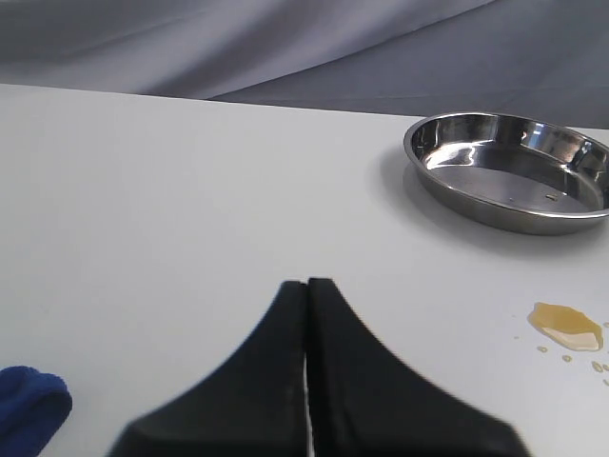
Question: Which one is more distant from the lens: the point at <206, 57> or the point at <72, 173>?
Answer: the point at <206, 57>

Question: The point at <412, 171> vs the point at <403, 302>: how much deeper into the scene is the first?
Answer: 0.173 m

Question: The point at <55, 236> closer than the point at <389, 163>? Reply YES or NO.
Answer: YES

